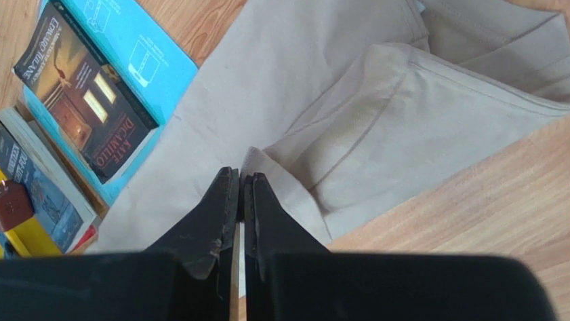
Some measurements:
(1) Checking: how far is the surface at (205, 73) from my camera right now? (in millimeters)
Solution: 406 mm
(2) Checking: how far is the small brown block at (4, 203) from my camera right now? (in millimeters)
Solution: 636 mm
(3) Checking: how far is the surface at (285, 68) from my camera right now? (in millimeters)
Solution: 364 mm
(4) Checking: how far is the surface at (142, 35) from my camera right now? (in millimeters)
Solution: 440 mm
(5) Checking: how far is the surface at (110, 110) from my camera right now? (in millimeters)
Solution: 496 mm
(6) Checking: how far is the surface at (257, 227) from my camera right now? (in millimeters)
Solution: 94 mm
